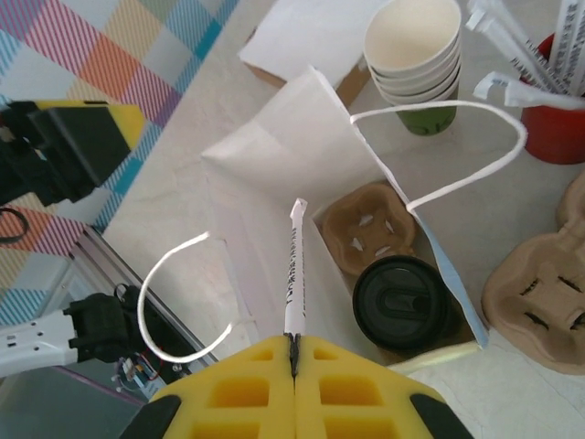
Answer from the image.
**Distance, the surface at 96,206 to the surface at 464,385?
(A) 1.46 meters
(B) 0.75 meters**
B

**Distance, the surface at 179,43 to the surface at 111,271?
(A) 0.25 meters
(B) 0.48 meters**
B

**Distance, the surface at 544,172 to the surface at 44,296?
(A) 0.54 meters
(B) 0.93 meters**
B

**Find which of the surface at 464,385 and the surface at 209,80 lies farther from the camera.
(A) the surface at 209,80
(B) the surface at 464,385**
A

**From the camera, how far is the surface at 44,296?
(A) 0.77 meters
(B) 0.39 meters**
A

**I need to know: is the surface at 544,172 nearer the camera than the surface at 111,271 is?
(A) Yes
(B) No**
A

